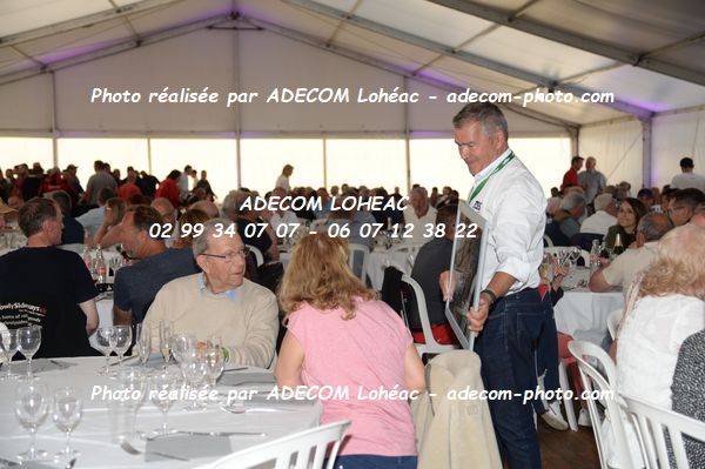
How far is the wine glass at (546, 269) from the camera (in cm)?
620.0
